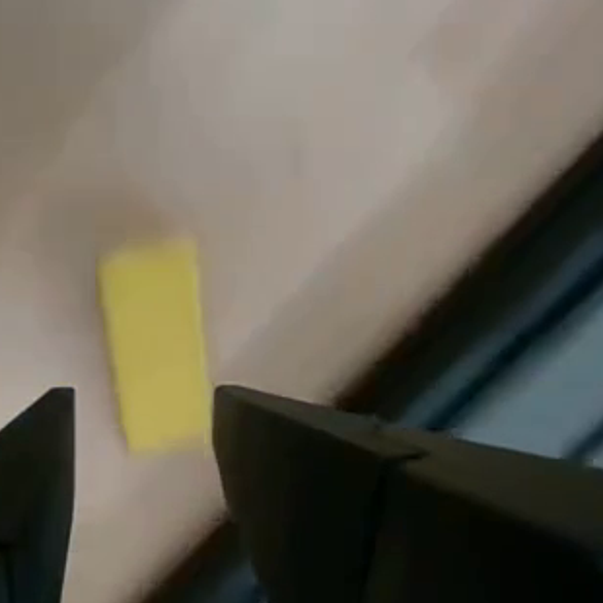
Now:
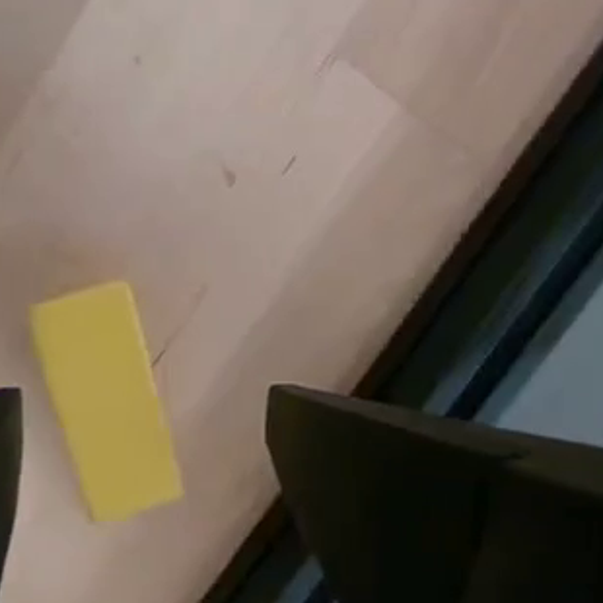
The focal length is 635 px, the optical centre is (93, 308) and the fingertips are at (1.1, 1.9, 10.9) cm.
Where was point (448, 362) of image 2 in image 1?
[459, 353]
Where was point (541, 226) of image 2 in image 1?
[568, 242]
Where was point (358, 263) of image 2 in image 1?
[396, 251]
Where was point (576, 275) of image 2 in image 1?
[589, 291]
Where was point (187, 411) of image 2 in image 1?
[227, 362]
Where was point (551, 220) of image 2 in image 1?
[578, 238]
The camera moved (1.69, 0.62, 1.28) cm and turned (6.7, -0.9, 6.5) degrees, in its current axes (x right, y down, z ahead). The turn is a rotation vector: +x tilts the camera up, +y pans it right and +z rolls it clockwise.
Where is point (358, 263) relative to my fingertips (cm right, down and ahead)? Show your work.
Same point in image 1: (396, 251)
Lens distortion: small
Without the rotation = (396, 251) rotated by (-6.7, 0.9, -6.5) degrees = (402, 291)
Parallax in x = 402 - 358 = 44 px
Pixels from centre = 402 - 93 = 309 px
Depth = (focal length * move right - pixels from centre * move ahead) / parallax = (635 * 1.69 - 309 * 1.28) / 44 = (1073.15 - 395.52) / 44 = 677.63 / 44 = 15.4 cm
Right of the camera = (x - centre x) * depth / focal length = (358 - 93) * 15.4 / 635 = 6.4 cm
Down from the camera = (y - centre y) * depth / focal length = (263 - 308) * 15.4 / 635 = -1.1 cm
Offset = (right, down, depth) - fingertips = (6.4, -1.1, 15.4) - (1.1, 1.9, 10.9) = (5.3, -3.0, 4.5) cm
Between the fingers? no
